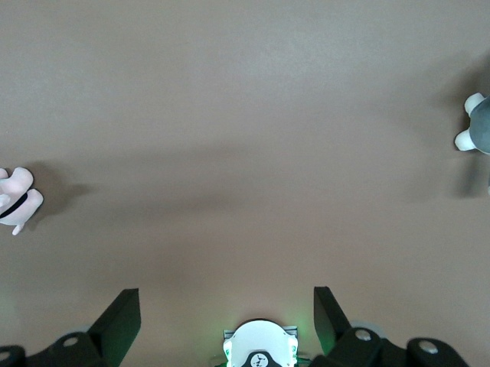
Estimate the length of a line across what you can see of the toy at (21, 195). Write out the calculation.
Real span ~ 13.4 cm
Edges: (21, 167), (21, 228)
Span in pixels = 228 - 167 = 61 px
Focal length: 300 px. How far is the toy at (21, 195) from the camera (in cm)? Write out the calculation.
Distance = focal length * real span / span in pixels = 300 * 13.4 / 61 = 65.9 cm
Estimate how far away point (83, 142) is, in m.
0.612
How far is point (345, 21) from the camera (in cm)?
53.8
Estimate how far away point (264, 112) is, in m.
0.589
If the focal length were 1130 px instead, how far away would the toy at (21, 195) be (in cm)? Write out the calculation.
Distance = focal length * real span / span in pixels = 1130 * 13.4 / 61 = 248.2 cm
